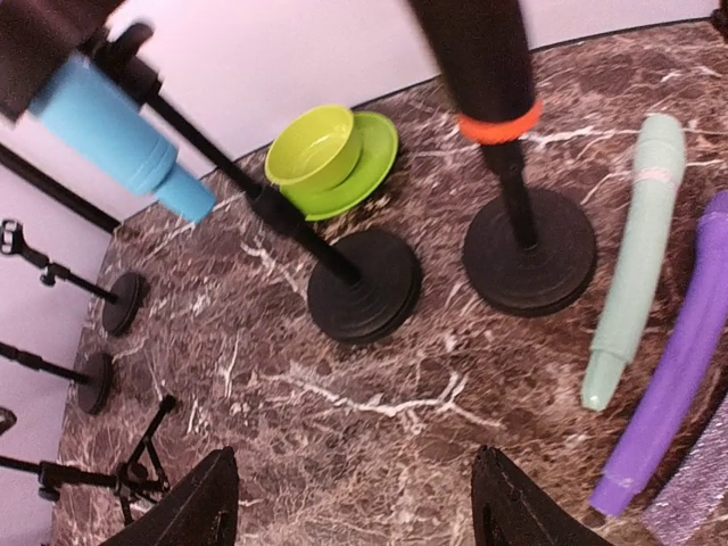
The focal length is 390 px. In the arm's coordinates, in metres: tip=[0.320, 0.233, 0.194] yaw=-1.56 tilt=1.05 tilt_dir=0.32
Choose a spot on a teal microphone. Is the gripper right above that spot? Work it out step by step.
Teal microphone: pixel (661, 142)
Going straight down, the gripper lands at: (482, 468)
Error right in the image ≈ 0.190 m
Error up in the image ≈ 0.193 m
Image right, in the arm's axes = (cos(yaw), sin(yaw)) = (cos(-1.56), sin(-1.56)) = (0.011, -1.000)
Image up, in the arm's axes = (-sin(yaw), cos(yaw)) = (1.000, 0.011)
Move = error right × image right + error up × image up = 0.190 × (0.011, -1.000) + 0.193 × (1.000, 0.011) = (0.195, -0.188) m
New position = tip + move = (0.320, 0.233) + (0.195, -0.188) = (0.515, 0.045) m
Distance to move = √(0.195² + (-0.188)²) = 0.271 m
Lined up (within 0.02 m)? 0.271 ≥ 0.02, so no
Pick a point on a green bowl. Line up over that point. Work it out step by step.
Green bowl: pixel (309, 137)
Going straight down, the gripper lands at: (482, 468)
Error right in the image ≈ -0.138 m
Error up in the image ≈ 0.362 m
Image right, in the arm's axes = (cos(yaw), sin(yaw)) = (cos(-1.56), sin(-1.56)) = (0.011, -1.000)
Image up, in the arm's axes = (-sin(yaw), cos(yaw)) = (1.000, 0.011)
Move = error right × image right + error up × image up = -0.138 × (0.011, -1.000) + 0.362 × (1.000, 0.011) = (0.360, 0.142) m
New position = tip + move = (0.320, 0.233) + (0.360, 0.142) = (0.680, 0.375) m
Distance to move = √(0.360² + 0.142²) = 0.387 m
Already lined up (within 0.02 m)? 0.387 ≥ 0.02, so no
